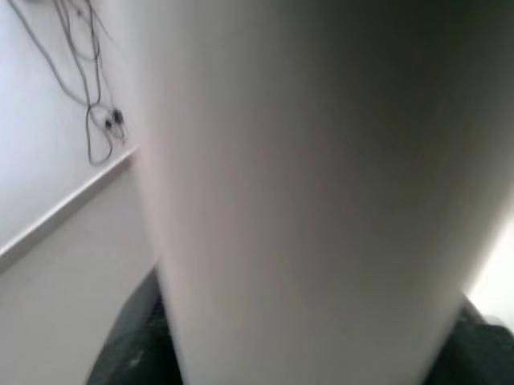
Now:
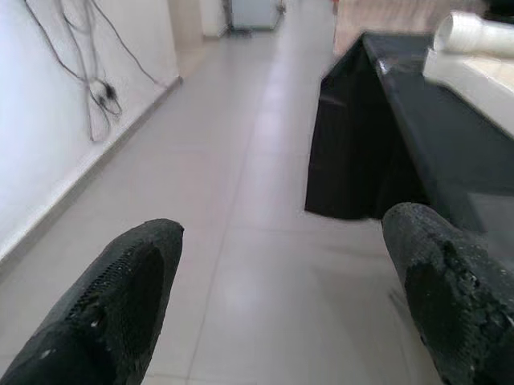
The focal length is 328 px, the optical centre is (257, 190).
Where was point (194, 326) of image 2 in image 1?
hidden
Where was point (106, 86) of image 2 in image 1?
[114, 111]
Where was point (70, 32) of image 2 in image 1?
[74, 58]
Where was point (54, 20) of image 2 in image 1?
[57, 50]
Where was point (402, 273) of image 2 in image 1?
on the gripper
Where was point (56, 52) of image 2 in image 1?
[57, 79]
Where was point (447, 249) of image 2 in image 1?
on the gripper
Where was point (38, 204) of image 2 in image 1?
[26, 221]
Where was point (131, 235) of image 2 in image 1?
on the gripper
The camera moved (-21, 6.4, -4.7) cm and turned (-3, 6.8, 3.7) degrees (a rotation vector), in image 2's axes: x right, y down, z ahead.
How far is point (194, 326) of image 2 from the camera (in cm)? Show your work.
Same point in image 1: hidden, so can't triangulate
Depth by eye ≈ 89.6 cm
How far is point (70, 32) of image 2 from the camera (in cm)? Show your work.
Same point in image 1: (74, 58)
Lens distortion: small
Corrected for the turn = (74, 58) rotated by (3, -6.8, -3.7) degrees = (4, 41)
Shift in x = 4 - 70 = -66 px
Pixels from centre = 4 - 257 = -253 px
Depth = (focal length * move right - pixels from centre * move ahead) / shift = (328 * (-21) - (-253) * (-4.7)) / (-66) = (-6888 - 1189.1) / (-66) = -8077.1 / (-66) = 122.4 cm
